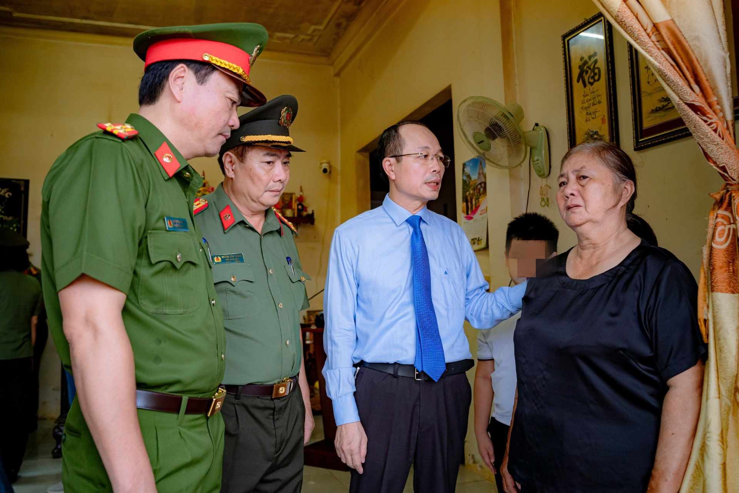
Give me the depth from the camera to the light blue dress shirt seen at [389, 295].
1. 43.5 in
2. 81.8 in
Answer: 2
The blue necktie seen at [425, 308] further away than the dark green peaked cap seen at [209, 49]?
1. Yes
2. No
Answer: 1
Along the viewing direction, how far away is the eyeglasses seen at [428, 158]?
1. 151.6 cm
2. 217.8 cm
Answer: 2
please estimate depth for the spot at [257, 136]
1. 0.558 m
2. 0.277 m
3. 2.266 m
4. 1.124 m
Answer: 3
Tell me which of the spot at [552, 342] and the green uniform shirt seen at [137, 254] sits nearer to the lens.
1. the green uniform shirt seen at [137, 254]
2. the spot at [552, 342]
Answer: 1
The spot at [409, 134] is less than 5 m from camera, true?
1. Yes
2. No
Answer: 1
